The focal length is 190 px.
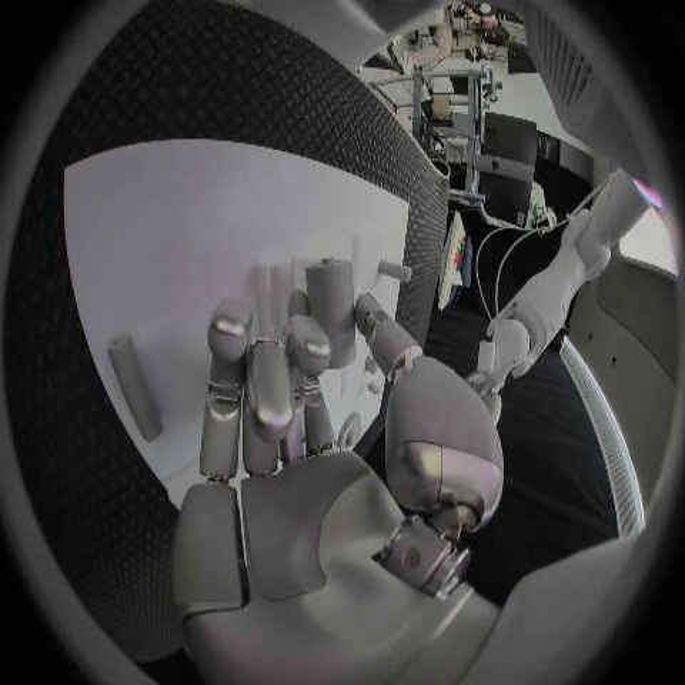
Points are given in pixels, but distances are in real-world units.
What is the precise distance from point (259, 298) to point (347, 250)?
0.347 feet

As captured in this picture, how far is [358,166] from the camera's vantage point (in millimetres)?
176

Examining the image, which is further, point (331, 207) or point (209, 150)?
point (331, 207)

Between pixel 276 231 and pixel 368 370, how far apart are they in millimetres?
211

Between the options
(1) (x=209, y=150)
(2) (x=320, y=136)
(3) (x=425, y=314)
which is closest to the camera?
(1) (x=209, y=150)

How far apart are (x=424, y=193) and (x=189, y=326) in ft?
1.466

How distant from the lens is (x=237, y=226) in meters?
0.104

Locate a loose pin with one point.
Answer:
[130, 387]

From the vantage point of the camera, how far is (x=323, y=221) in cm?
15.9

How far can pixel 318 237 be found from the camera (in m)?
0.160

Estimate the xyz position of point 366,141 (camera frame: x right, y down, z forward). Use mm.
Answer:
(33, -182, 172)

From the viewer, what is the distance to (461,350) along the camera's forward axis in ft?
6.041

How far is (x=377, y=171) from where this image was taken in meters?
0.203

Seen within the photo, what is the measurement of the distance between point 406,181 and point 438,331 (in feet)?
7.105

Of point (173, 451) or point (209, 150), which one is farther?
point (173, 451)

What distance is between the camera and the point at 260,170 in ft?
0.338

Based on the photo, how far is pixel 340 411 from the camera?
0.286 meters

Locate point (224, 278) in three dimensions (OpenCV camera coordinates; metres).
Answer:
(-0.072, -0.032, 0.108)
